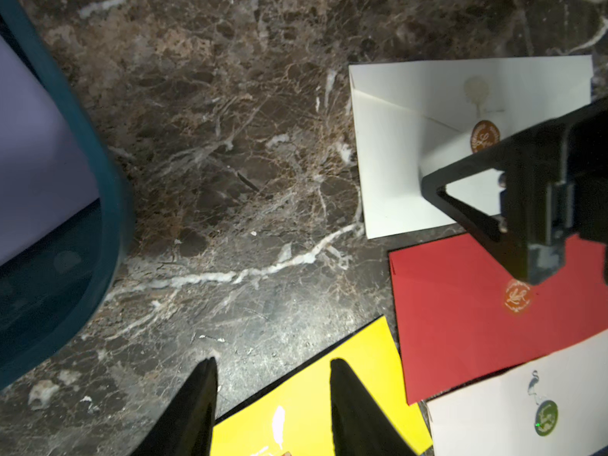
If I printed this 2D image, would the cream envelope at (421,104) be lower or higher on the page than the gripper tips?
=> In the 2D image, the cream envelope at (421,104) appears higher than the gripper tips.
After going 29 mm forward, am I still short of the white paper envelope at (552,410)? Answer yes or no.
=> yes
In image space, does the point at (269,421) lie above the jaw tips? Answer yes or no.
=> No.
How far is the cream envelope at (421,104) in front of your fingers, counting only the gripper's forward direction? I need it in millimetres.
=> That'd be 140 mm.
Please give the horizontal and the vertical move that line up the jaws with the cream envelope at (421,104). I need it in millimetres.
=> It needs 111 mm to the right and 76 mm up.
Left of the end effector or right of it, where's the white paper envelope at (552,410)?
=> Right, I think.
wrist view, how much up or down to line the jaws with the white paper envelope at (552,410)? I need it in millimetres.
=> Should be 153 mm down.
